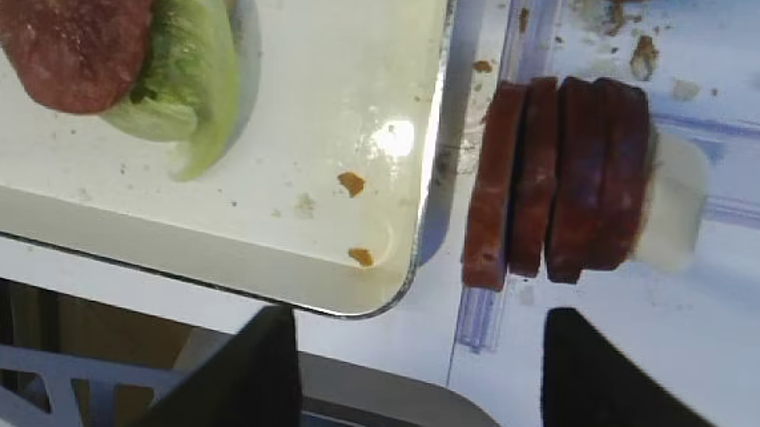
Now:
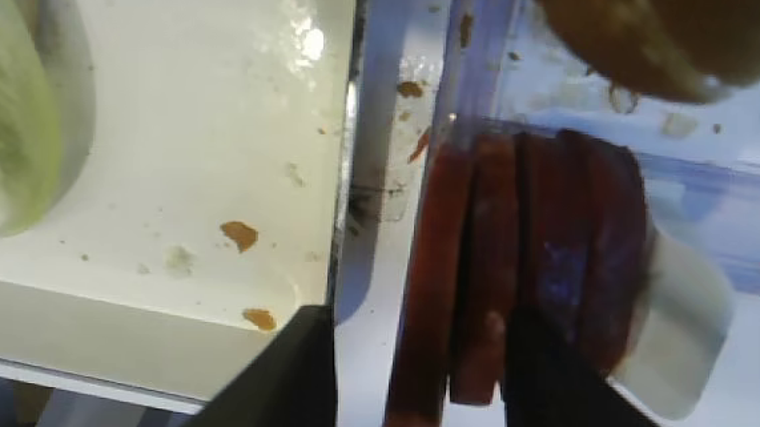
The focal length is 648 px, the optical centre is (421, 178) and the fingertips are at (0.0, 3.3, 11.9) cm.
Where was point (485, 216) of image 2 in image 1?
[534, 116]
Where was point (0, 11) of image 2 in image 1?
[214, 3]
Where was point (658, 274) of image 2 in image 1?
[659, 164]
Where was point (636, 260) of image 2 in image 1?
[642, 151]
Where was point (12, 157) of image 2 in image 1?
[202, 111]
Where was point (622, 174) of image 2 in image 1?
[633, 94]
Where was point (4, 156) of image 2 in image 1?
[197, 109]
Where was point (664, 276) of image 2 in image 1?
[664, 164]
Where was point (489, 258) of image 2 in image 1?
[537, 140]
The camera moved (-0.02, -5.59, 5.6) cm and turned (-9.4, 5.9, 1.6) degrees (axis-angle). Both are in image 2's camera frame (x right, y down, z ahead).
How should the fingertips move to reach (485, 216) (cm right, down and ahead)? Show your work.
Same point in image 1: (534, 116)
Lens distortion: small
With the camera's turn undone = (534, 116) rotated by (9.4, -5.9, -1.6) degrees = (465, 5)
Parallax in y = 5 − 216 = -211 px
Pixels from centre = 5 − 178 = -173 px
Depth = (focal length × move down − pixels from centre × move ahead) ÷ parallax = (648 × (-5.59) − (-173) × 5.6) ÷ (-211) = (-3622.32 − (-968.8)) ÷ (-211) = -2653.52 ÷ (-211) = 12.6 cm
Right of the camera = (x − centre x) × depth ÷ focal length = (485 − 421) × 12.6 ÷ 648 = 1.2 cm
Down from the camera = (y − centre y) × depth ÷ focal length = (216 − 178) × 12.6 ÷ 648 = 0.7 cm
Offset = (right, down, depth) − fingertips = (1.2, 0.7, 12.6) − (0.0, 3.3, 11.9) = (1.2, -2.6, 0.7) cm
Would closing now pinch that exact spot? no
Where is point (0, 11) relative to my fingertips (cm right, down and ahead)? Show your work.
Same point in image 1: (214, 3)
Lens distortion: small
With the camera's turn undone = (214, 3) rotated by (9.4, -5.9, -1.6) degrees = (115, -120)
Parallax in y = -120 − 11 = -131 px
Pixels from centre = -120 − 178 = -298 px
Depth = (focal length × move down − pixels from centre × move ahead) ÷ parallax = (648 × (-5.59) − (-298) × 5.6) ÷ (-131) = (-3622.32 − (-1668.8)) ÷ (-131) = -1953.52 ÷ (-131) = 14.9 cm
Right of the camera = (x − centre x) × depth ÷ focal length = (0 − 421) × 14.9 ÷ 648 = -9.7 cm
Down from the camera = (y − centre y) × depth ÷ focal length = (11 − 178) × 14.9 ÷ 648 = -3.8 cm
Offset = (right, down, depth) − fingertips = (-9.7, -3.8, 14.9) − (0.0, 3.3, 11.9) = (-9.7, -7.1, 3.0) cm
Would closing now pinch that exact spot? no
